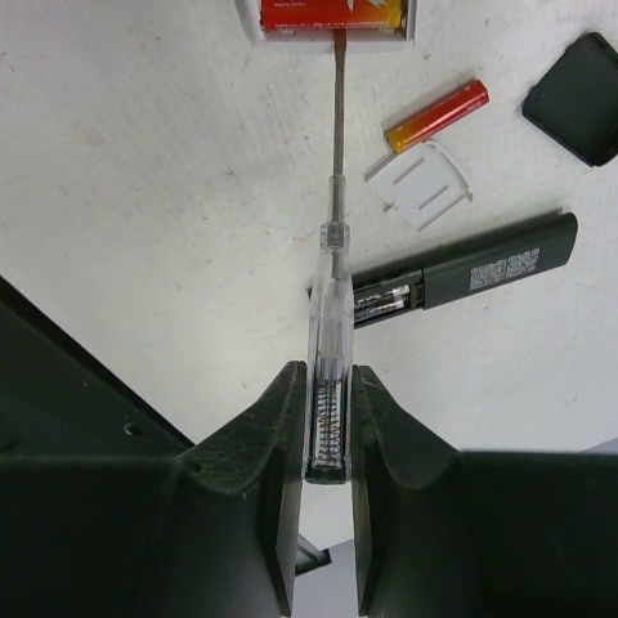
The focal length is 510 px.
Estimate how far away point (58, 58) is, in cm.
15.8
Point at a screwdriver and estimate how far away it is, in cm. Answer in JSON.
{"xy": [326, 466], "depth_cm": 12.1}
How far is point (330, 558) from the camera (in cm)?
69.0
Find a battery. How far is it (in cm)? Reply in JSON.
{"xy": [469, 97], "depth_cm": 20.2}
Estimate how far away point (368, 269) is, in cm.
27.4
